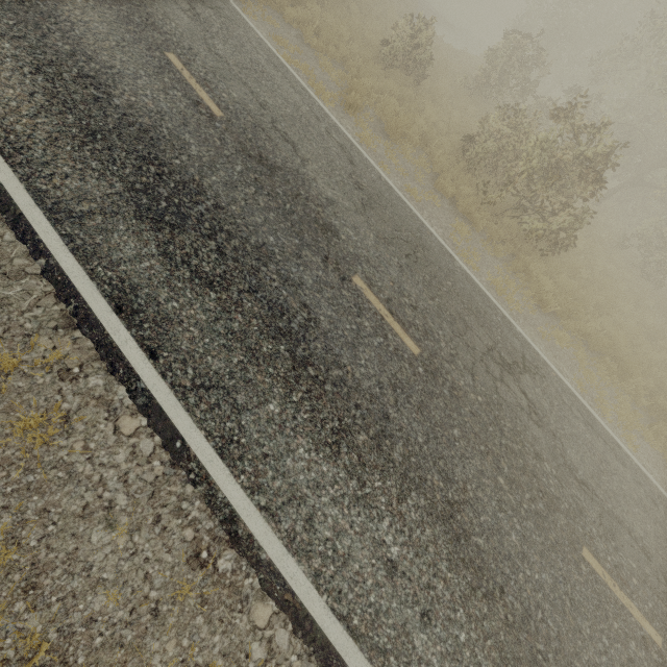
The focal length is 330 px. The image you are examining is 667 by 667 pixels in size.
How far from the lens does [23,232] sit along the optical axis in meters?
3.92

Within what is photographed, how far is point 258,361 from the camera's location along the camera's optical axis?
173 inches

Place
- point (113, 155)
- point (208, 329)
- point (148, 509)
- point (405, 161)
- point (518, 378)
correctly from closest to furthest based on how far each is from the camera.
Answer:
point (148, 509) → point (208, 329) → point (113, 155) → point (518, 378) → point (405, 161)

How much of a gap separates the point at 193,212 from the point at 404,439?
15.1ft

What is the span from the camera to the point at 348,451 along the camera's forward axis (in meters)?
4.36

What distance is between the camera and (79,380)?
355cm

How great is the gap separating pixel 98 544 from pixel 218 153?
5.83 meters

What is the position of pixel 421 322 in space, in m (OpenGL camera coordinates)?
(1.66, 0.21, -6.27)

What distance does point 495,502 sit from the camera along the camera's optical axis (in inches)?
198

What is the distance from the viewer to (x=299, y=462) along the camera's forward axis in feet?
13.2

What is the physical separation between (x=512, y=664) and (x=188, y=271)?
638 cm

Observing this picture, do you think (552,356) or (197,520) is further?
(552,356)

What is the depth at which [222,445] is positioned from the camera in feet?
12.3

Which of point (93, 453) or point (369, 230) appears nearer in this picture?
point (93, 453)

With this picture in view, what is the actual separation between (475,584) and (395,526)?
1331mm

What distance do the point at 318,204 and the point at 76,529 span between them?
5.91m

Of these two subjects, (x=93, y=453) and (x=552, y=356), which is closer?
(x=93, y=453)

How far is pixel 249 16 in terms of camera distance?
9672 millimetres

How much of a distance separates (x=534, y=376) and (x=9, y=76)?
1039 centimetres

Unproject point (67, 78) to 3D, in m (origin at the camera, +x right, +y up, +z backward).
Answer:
(-4.11, 3.93, -5.14)

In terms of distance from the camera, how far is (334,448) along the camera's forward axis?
4.29 meters

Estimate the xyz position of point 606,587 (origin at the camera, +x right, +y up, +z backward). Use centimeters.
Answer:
(429, -399, -525)

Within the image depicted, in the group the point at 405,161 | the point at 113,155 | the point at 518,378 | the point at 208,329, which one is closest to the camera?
the point at 208,329
